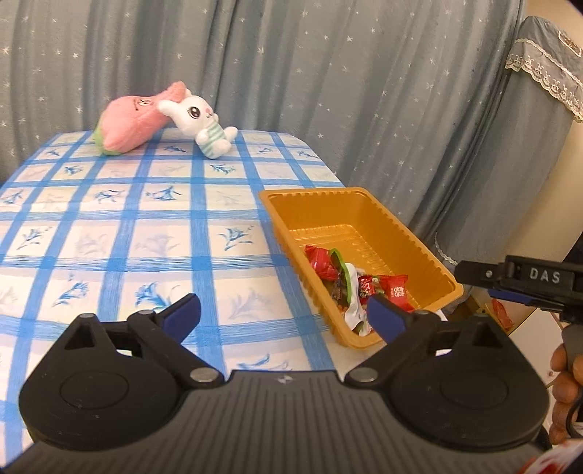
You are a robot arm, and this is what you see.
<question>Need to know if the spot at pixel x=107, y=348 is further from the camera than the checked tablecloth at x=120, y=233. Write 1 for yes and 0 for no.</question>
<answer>0</answer>
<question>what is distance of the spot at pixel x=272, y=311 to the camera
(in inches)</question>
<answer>Around 12.5 in.</answer>
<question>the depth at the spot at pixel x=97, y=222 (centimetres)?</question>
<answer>Approximately 36.1 cm.</answer>
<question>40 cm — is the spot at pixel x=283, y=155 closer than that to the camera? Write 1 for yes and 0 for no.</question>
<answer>0</answer>
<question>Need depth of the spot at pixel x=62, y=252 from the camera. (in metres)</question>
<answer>That's 0.297 m.</answer>
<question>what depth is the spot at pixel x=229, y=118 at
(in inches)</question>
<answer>Its depth is about 31.1 in.</answer>
